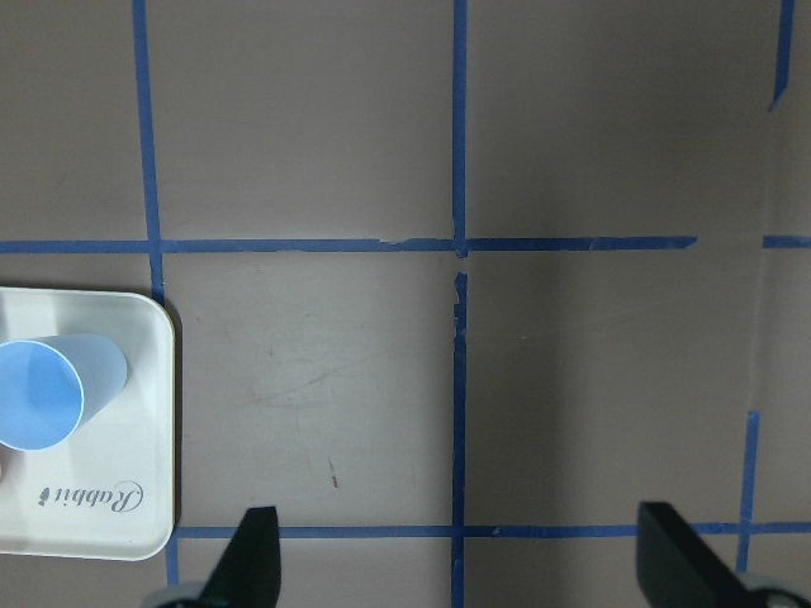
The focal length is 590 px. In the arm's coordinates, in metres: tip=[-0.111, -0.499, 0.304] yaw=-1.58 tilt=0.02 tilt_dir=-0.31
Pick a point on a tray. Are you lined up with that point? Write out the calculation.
Tray: pixel (91, 497)
Where the gripper would land: (425, 342)
Offset right in the image ~ -0.280 m
Offset up in the image ~ -0.125 m
Image right, in the arm's axes = (cos(yaw), sin(yaw)) = (cos(-1.58), sin(-1.58)) = (-0.009, -1.000)
Image up, in the arm's axes = (-sin(yaw), cos(yaw)) = (1.000, -0.009)
Move = offset right * image right + offset up * image up = -0.280 * (-0.009, -1.000) + (-0.125) * (1.000, -0.009) = (-0.122, 0.281) m
New position = tip + move = (-0.111, -0.499) + (-0.122, 0.281) = (-0.233, -0.218) m
Distance to move = sqrt((-0.122)**2 + 0.281**2) = 0.306 m
Lined up (within 0.02 m)? 0.306 >= 0.02, so no
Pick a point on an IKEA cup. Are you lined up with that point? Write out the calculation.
IKEA cup: pixel (57, 379)
Where the gripper would land: (425, 342)
Offset right in the image ~ -0.287 m
Offset up in the image ~ -0.021 m
Image right, in the arm's axes = (cos(yaw), sin(yaw)) = (cos(-1.58), sin(-1.58)) = (-0.009, -1.000)
Image up, in the arm's axes = (-sin(yaw), cos(yaw)) = (1.000, -0.009)
Move = offset right * image right + offset up * image up = -0.287 * (-0.009, -1.000) + (-0.021) * (1.000, -0.009) = (-0.018, 0.287) m
New position = tip + move = (-0.111, -0.499) + (-0.018, 0.287) = (-0.129, -0.212) m
Distance to move = sqrt((-0.018)**2 + 0.287**2) = 0.288 m
Lined up (within 0.02 m)? 0.288 >= 0.02, so no
